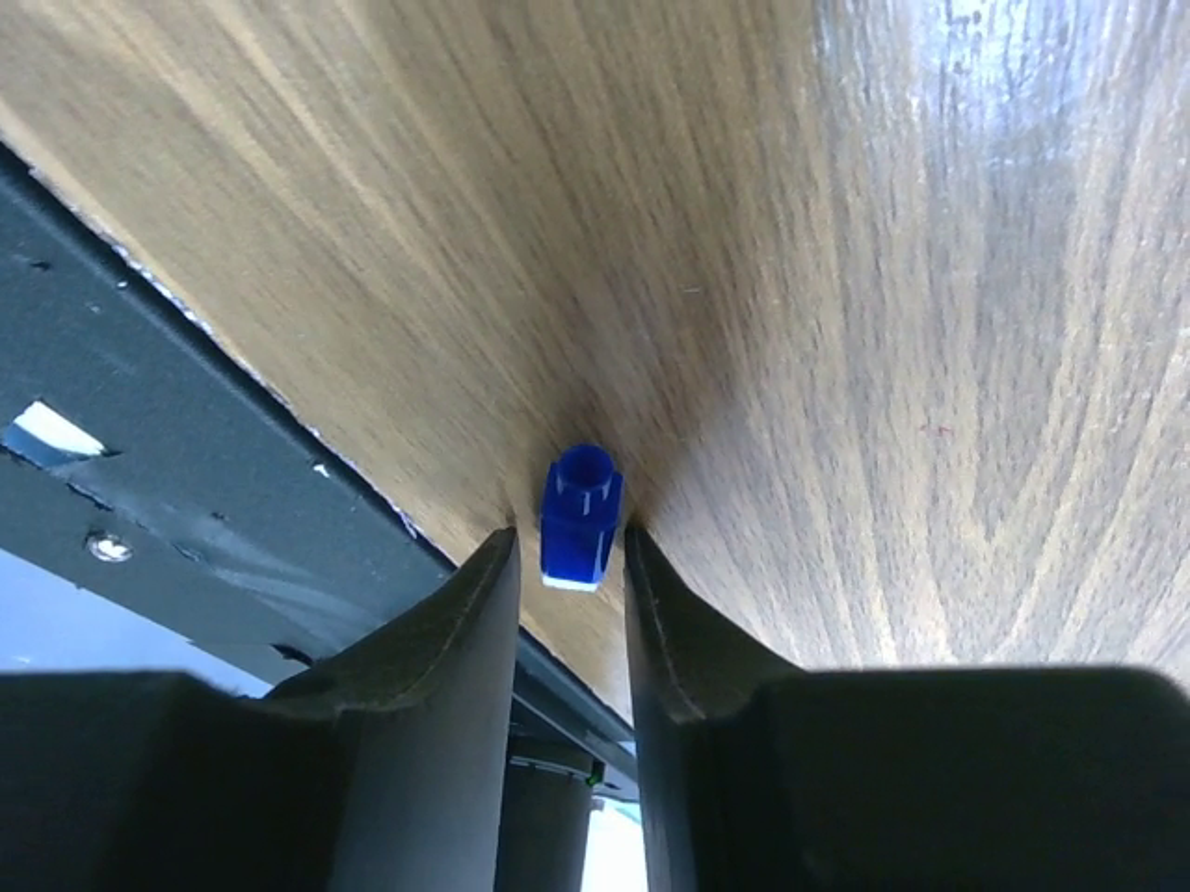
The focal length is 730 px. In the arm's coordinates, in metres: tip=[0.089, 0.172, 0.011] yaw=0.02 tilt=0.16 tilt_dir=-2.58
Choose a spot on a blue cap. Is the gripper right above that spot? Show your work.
Blue cap: at (584, 484)
Spot straight below the gripper: (570, 546)
Offset right in the picture ≈ 0.005 m
Offset up in the picture ≈ 0.031 m
Picture right, in the arm's axes = (cos(yaw), sin(yaw)) = (cos(0.02), sin(0.02)) = (1.000, 0.020)
Picture up, in the arm's axes = (-sin(yaw), cos(yaw)) = (-0.020, 1.000)
Move = offset right * picture right + offset up * picture up = 0.005 * (1.000, 0.020) + 0.031 * (-0.020, 1.000) = (0.004, 0.031) m
Goal = tip + move = (0.089, 0.172) + (0.004, 0.031) = (0.093, 0.203) m
Distance to move = sqrt(0.004^2 + 0.031^2) = 0.031 m
Lined up (within 0.02 m)? 0.031 >= 0.02, so no
